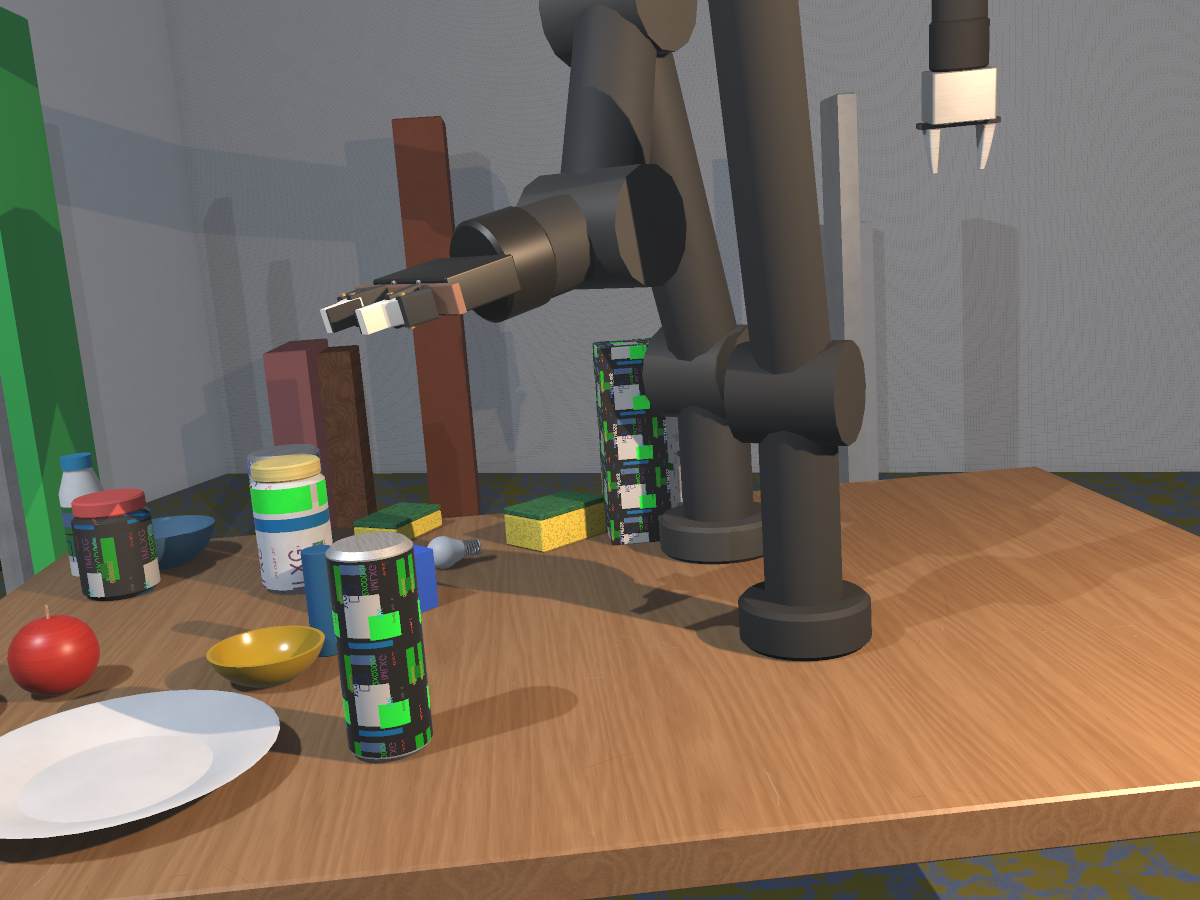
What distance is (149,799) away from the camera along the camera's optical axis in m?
0.661

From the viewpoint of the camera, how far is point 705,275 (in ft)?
3.281

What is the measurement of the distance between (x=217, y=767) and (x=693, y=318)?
1.802 ft

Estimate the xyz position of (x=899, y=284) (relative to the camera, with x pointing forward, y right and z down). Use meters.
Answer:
(4.066, 1.073, -0.593)

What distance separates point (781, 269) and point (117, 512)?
0.673 metres

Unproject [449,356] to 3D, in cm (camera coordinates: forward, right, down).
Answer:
(381.0, -50.5, -31.4)

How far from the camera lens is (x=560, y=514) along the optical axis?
1141mm

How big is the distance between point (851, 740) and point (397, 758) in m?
0.276

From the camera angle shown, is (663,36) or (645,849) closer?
(645,849)

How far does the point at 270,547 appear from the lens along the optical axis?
104.3cm

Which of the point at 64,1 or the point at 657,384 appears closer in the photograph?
the point at 657,384

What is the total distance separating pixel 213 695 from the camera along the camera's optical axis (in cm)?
77.7

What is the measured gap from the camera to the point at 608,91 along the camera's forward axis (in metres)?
0.855

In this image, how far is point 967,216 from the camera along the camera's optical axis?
3.951m

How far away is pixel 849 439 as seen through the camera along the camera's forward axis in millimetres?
797

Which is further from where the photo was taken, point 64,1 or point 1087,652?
point 64,1

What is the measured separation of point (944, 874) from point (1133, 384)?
274.7cm
